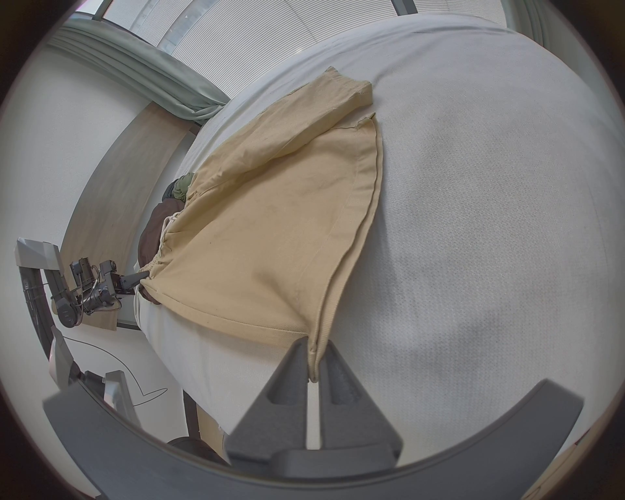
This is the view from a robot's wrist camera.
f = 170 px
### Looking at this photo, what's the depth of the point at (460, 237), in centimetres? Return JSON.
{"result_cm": 8.8}

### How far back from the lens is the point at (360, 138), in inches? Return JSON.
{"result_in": 5.6}

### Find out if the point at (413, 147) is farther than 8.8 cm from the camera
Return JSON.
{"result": true}

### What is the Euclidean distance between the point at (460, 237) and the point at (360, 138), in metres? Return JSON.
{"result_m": 0.124}

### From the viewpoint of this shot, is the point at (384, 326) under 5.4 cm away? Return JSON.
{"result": false}

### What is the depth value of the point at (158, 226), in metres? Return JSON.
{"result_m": 0.425}

